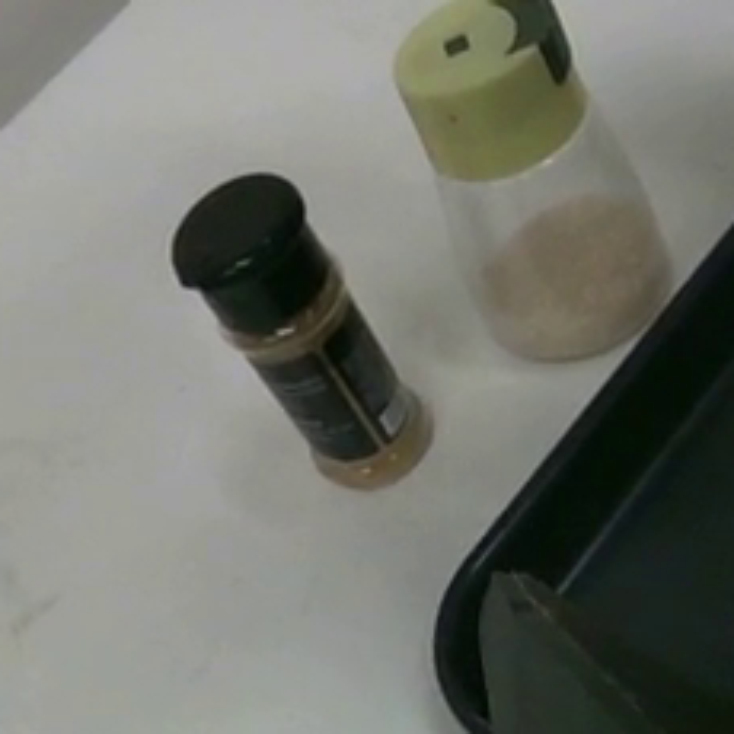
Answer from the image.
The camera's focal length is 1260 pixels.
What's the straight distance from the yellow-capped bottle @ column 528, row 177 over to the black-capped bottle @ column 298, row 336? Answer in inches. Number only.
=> 3.1
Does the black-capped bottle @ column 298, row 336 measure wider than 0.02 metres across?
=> Yes.
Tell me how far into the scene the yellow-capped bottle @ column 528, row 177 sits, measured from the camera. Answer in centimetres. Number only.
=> 35.2
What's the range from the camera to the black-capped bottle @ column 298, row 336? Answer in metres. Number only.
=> 0.360
